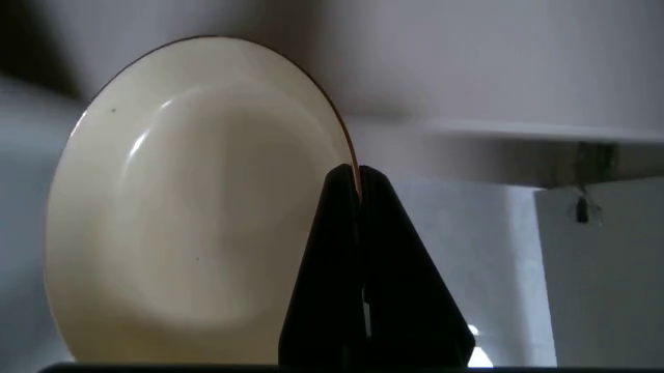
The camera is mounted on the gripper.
Which object has the greater depth, pixel <156, 239> or pixel <552, 193>?
Answer:
pixel <552, 193>
Looking at this photo, what's the depth of pixel <644, 44>? Don't use digits.
Answer:
six inches
Which one is deeper in the image, pixel <483, 331> or pixel <297, 125>?
Answer:
pixel <483, 331>
camera to pixel <178, 125> distance pls
Don't use digits.
Answer:
seven inches
Can you measure pixel <156, 239> to pixel <483, 331>? Don't use digits.
Answer:
twenty-two inches
Give me the range from the camera to pixel <169, 231>. Don't use digits.
Answer:
seven inches
